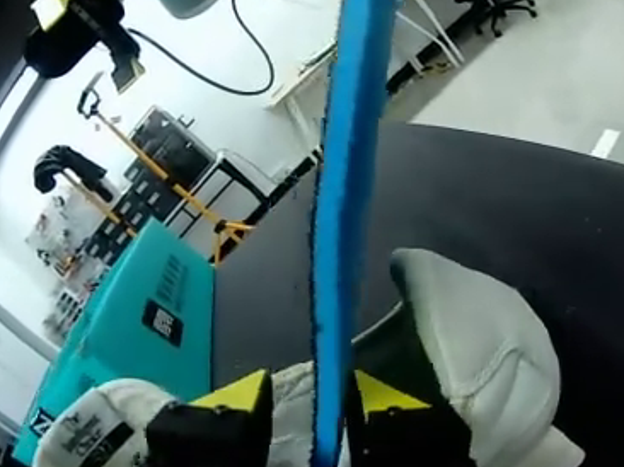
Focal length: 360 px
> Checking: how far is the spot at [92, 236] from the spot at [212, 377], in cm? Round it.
Best guess: 275cm.
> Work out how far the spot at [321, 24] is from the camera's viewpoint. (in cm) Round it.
It's roughly 281cm from the lens.
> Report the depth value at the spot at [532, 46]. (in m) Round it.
I'd say 1.89m.
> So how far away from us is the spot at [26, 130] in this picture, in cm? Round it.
I'd estimate 246cm.
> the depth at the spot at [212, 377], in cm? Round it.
39cm or so.
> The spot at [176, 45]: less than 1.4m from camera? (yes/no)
No.
